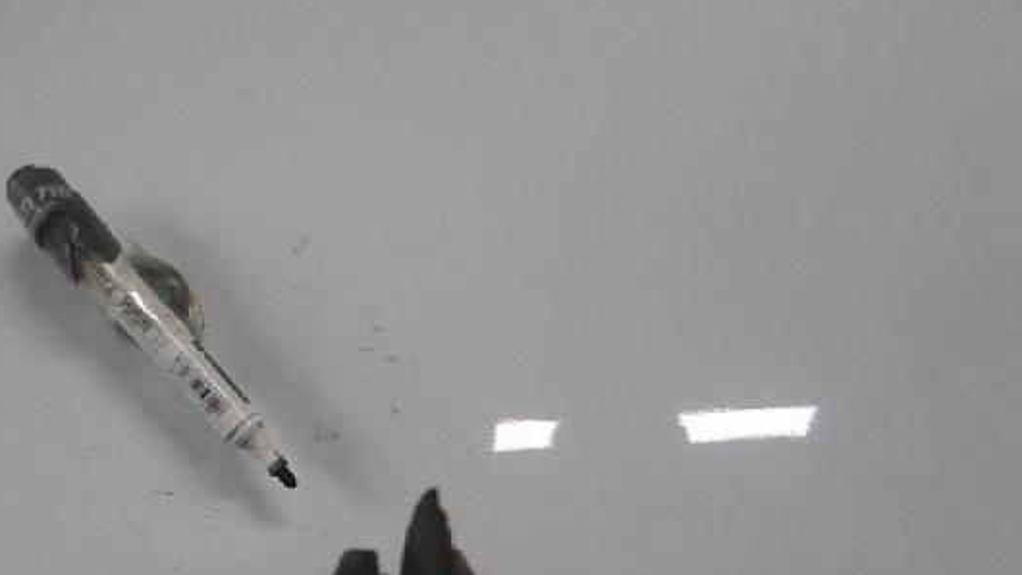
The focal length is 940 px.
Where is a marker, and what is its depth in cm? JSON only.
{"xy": [157, 328], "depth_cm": 31.0}
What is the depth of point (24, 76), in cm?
34.6
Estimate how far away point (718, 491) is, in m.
0.326
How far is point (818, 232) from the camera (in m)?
0.335
